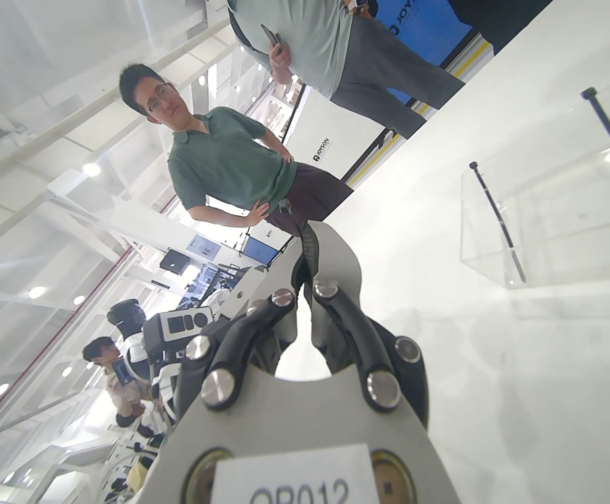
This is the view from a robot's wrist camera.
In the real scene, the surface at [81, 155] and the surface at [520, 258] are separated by 406.0 centimeters, point to point.
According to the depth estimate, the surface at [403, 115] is 109.5 centimeters from the camera.
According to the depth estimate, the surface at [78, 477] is 288.1 centimeters from the camera.
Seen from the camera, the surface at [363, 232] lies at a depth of 41.6 centimeters.
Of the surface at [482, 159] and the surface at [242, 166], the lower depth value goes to the surface at [482, 159].
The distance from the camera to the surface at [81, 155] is 264.2 centimeters.
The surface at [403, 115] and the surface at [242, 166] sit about 83.5 centimeters from each other.
